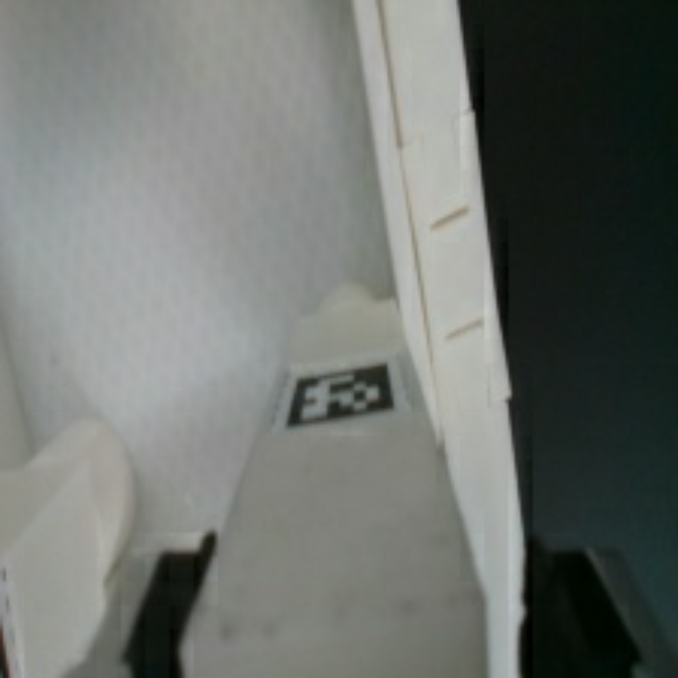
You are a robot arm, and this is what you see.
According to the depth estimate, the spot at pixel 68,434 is 0.18m from the camera.
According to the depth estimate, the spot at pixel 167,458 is 0.19m from the camera.
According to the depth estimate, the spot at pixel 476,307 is 0.15m from the camera.
